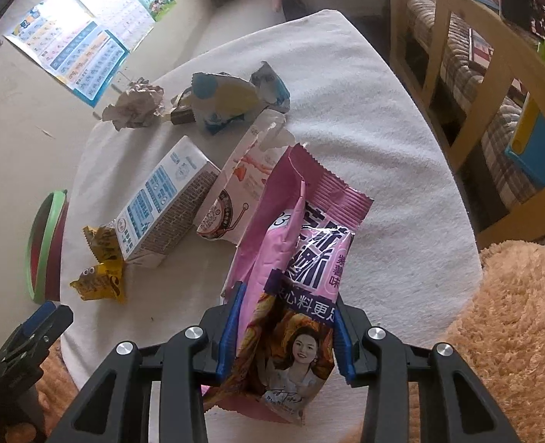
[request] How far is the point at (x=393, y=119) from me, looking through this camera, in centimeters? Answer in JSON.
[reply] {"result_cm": 17.0}
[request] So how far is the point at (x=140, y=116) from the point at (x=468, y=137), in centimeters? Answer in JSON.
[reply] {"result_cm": 48.8}
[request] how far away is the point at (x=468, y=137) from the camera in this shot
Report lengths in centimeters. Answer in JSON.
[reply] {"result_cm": 26.3}
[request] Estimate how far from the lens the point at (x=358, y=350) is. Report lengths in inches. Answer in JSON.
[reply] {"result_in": 2.7}
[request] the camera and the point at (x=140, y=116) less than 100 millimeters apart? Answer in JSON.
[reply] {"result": false}
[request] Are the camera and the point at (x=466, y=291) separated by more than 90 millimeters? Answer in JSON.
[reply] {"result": true}
